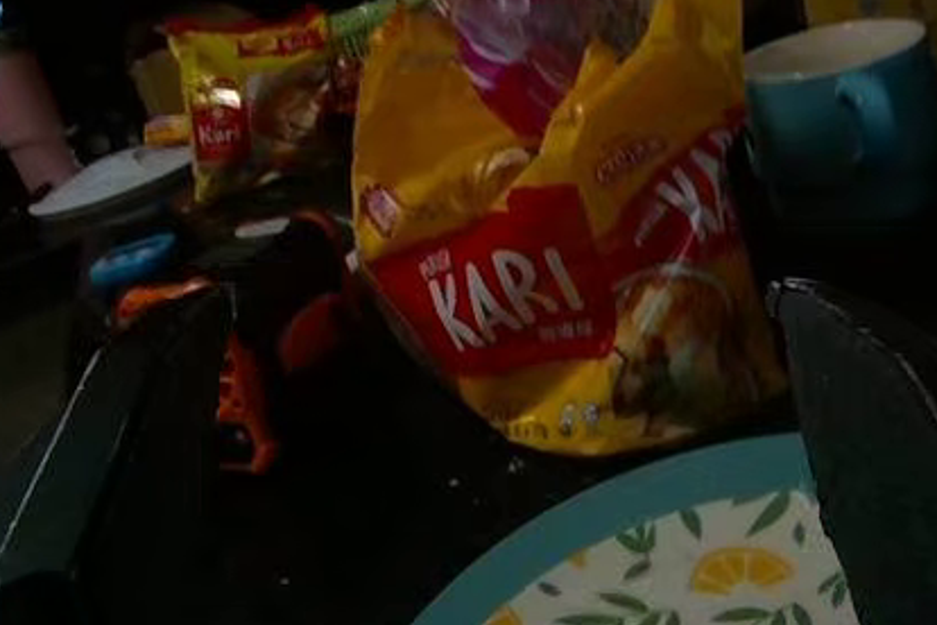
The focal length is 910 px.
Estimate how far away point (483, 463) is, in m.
0.300
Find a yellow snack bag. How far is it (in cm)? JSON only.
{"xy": [564, 270], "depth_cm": 26.6}
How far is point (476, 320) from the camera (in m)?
0.279
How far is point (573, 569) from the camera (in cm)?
23.3
